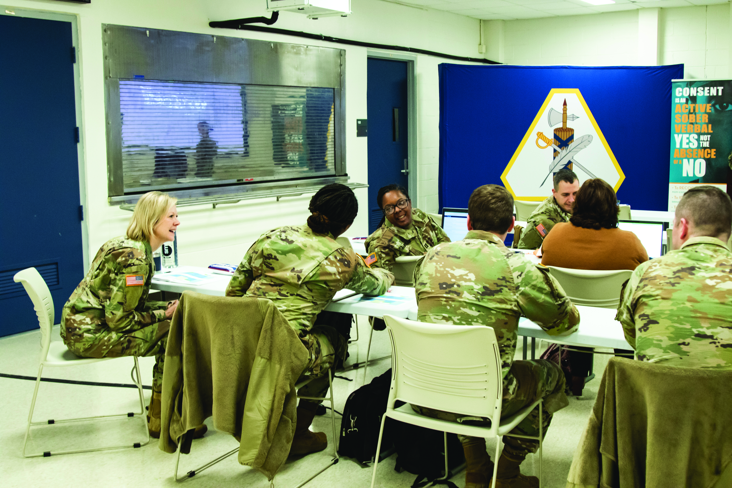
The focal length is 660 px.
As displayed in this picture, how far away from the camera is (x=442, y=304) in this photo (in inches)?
86.3

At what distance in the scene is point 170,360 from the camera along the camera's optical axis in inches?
95.7

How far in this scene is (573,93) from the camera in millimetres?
6805

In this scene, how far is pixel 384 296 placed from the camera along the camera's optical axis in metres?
2.91

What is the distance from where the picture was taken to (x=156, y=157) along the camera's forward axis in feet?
16.7

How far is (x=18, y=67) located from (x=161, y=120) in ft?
3.44

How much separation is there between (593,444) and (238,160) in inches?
179

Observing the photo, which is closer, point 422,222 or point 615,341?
point 615,341

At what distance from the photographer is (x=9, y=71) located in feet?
14.2

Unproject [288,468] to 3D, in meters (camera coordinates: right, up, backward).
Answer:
(-0.32, -0.92, -2.70)

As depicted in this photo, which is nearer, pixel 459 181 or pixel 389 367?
pixel 389 367

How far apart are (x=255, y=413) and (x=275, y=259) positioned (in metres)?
0.60

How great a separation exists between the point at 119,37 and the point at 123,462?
3.21m

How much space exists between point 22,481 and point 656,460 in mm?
2349

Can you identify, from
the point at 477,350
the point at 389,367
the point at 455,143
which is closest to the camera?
the point at 477,350

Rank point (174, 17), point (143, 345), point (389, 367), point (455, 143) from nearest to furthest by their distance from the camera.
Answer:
point (143, 345)
point (389, 367)
point (174, 17)
point (455, 143)

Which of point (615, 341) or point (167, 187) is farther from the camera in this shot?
point (167, 187)

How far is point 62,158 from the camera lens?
4.61m

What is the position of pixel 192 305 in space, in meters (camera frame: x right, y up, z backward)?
(-0.62, -0.22, -2.36)

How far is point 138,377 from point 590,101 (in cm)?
547

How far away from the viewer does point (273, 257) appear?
257cm

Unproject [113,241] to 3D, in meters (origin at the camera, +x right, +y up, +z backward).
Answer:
(-1.10, 0.01, -2.85)

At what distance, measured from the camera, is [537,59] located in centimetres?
870
